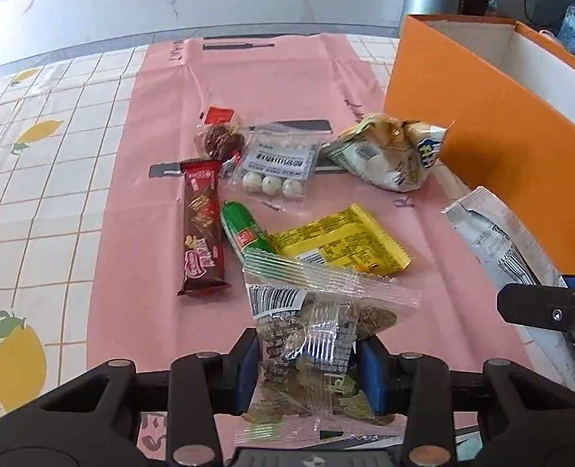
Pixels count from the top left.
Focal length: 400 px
From the lens, the green sausage at pixel <243, 229> is about 27cm away.
From the lens, the brown chocolate bar at pixel <203, 229> is about 28cm away.
From the lens, the crumpled beige bag at pixel <387, 151> is about 28cm away.
